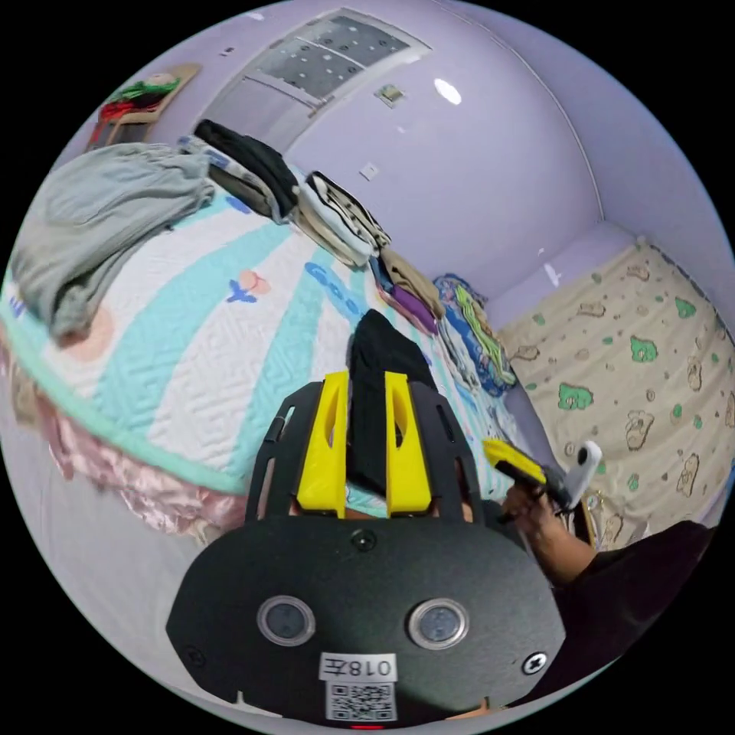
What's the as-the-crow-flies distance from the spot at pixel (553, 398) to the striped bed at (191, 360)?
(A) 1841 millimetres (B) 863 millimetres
A
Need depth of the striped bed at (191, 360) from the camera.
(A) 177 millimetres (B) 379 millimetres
A
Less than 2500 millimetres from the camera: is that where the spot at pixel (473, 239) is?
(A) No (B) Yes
B
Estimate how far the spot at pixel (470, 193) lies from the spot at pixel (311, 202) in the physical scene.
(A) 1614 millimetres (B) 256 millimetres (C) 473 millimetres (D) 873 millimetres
A
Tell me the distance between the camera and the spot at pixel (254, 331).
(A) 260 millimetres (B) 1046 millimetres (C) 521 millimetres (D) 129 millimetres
A
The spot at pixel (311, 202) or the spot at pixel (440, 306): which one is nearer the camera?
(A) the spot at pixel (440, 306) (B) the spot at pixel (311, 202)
B
